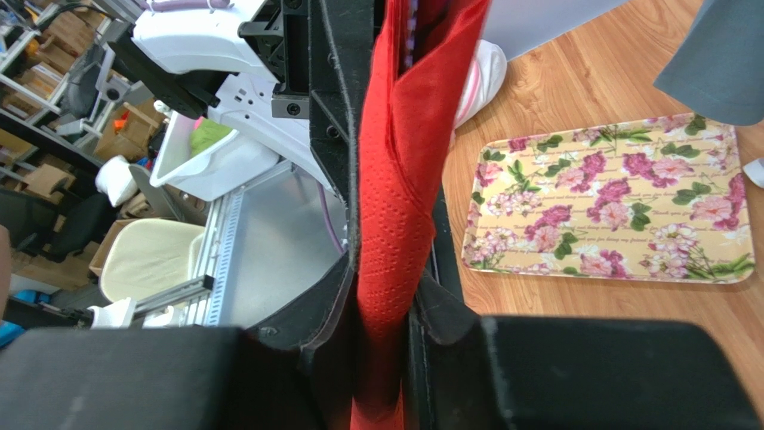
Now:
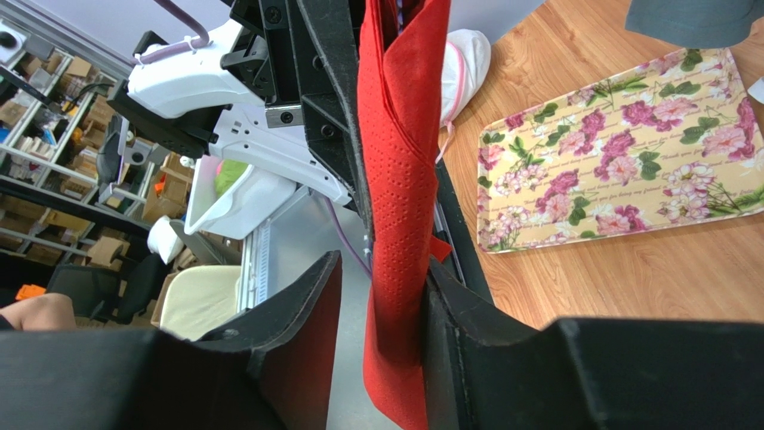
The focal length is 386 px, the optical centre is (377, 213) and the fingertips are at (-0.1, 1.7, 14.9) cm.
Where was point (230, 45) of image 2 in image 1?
[251, 14]
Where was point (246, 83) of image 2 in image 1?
[261, 56]
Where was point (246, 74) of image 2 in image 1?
[263, 48]
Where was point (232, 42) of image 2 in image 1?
[254, 11]
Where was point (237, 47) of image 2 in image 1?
[259, 17]
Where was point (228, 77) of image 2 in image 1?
[243, 46]
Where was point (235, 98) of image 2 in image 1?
[246, 69]
